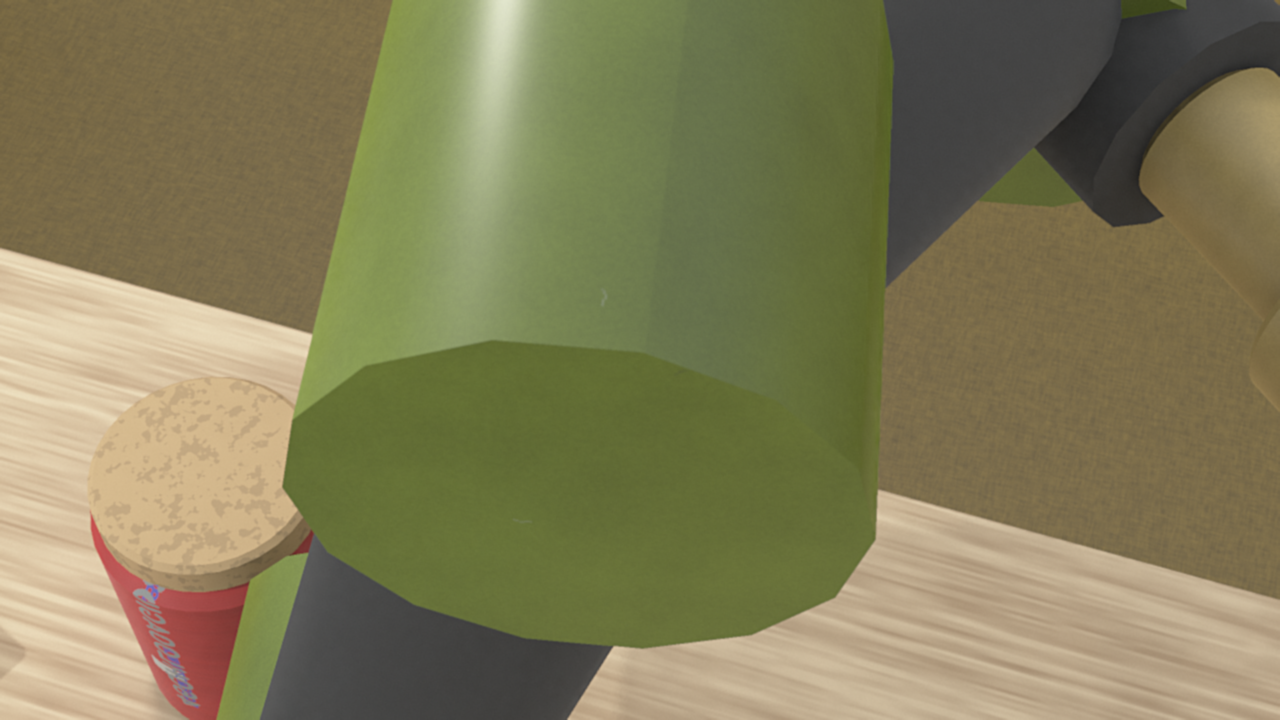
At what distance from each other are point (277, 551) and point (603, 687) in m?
0.15

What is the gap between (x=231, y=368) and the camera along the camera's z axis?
762mm

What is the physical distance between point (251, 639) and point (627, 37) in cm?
28.5

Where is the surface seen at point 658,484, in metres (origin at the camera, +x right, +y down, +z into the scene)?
(0.003, 0.019, 0.290)

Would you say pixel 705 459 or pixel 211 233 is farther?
pixel 211 233

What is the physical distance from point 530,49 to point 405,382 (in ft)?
0.19

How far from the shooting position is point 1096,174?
497 millimetres

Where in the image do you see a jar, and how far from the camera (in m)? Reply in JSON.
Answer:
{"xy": [193, 523], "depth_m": 0.587}

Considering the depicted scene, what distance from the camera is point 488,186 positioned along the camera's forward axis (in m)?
0.28

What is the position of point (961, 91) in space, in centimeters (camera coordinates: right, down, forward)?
(6.3, -5.2, 38.1)

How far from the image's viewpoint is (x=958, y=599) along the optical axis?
708mm

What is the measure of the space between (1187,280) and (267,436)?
1.44 metres

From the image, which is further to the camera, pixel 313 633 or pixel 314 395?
pixel 313 633

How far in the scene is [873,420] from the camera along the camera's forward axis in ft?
0.99

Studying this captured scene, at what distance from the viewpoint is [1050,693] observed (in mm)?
687

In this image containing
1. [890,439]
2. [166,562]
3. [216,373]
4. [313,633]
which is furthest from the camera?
[890,439]

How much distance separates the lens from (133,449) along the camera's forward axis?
23.70 inches

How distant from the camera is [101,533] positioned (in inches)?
23.16
